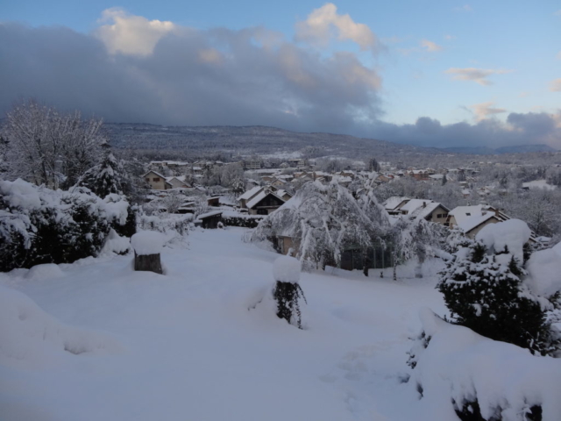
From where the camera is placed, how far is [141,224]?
15602 millimetres

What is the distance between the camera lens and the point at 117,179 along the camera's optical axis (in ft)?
65.3

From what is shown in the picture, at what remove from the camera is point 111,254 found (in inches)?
400

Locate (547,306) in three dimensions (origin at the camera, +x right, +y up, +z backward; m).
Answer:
(3.02, -1.09, -3.65)

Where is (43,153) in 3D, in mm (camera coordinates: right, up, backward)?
(-15005, 3633, -20391)

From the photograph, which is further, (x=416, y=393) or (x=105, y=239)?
(x=105, y=239)

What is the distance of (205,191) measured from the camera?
59.1 metres

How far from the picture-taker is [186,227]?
2066cm

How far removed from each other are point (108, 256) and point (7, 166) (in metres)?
11.9

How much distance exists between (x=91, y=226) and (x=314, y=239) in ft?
29.5

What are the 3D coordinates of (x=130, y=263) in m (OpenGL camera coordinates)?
(-3.64, -1.28, -7.80)

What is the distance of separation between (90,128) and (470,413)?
26.0m

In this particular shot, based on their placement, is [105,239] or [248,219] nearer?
[105,239]

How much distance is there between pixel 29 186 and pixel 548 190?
79402mm

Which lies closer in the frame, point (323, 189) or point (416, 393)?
point (416, 393)

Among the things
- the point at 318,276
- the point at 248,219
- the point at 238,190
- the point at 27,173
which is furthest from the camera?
the point at 238,190

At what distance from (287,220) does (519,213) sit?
39260mm

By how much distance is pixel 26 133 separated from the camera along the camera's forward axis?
1962 cm

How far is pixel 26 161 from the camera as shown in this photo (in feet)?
65.3

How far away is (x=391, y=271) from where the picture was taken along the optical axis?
18.6m

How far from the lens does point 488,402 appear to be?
9.48 ft

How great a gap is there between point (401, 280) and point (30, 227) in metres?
15.4

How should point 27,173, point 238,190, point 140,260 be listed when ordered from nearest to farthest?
point 140,260 < point 27,173 < point 238,190
